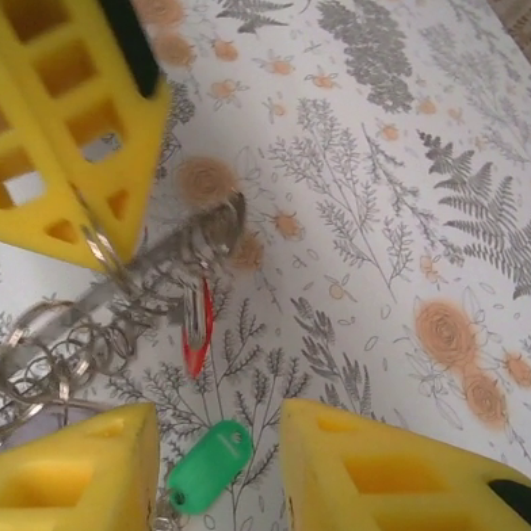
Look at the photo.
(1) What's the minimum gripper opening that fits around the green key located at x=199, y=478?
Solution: 2.2 cm
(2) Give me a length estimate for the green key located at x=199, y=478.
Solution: 4.8 cm
